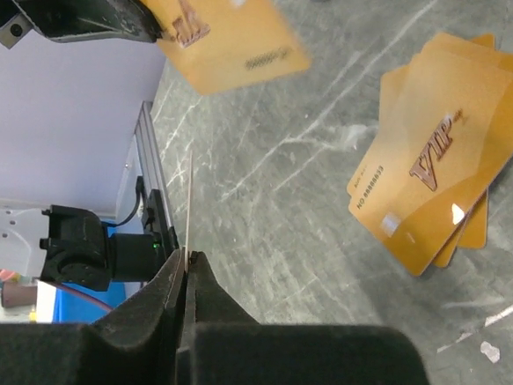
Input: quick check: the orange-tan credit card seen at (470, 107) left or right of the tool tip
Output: right
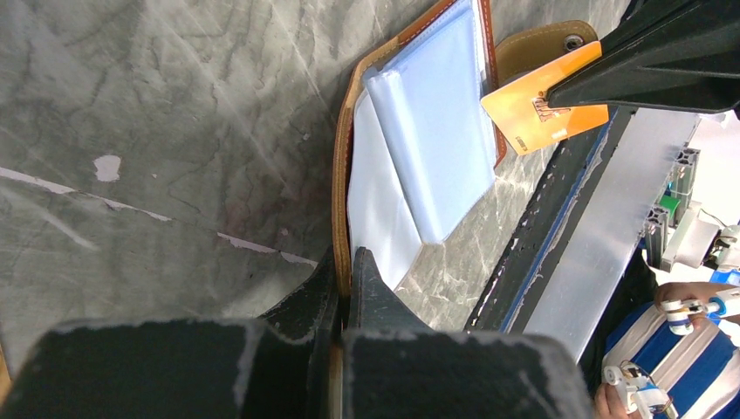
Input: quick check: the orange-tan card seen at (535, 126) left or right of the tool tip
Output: right
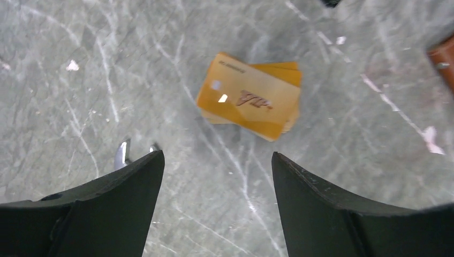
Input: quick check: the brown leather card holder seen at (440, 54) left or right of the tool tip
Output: right
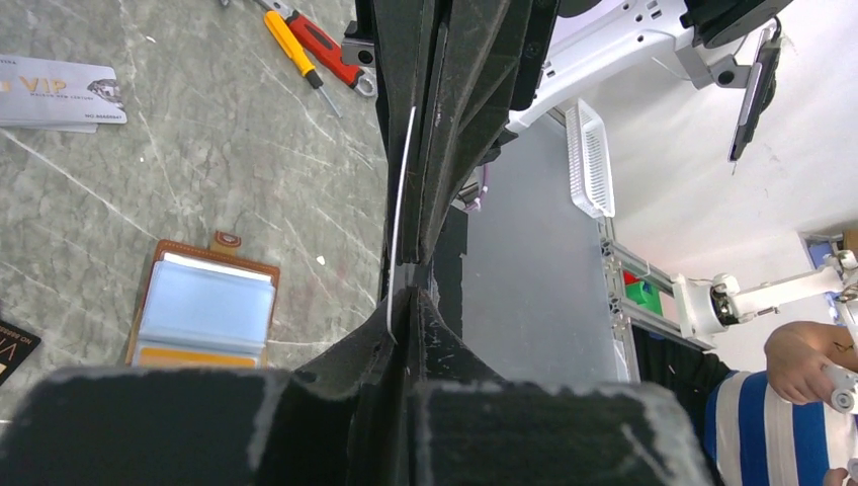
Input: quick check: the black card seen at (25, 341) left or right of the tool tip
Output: left
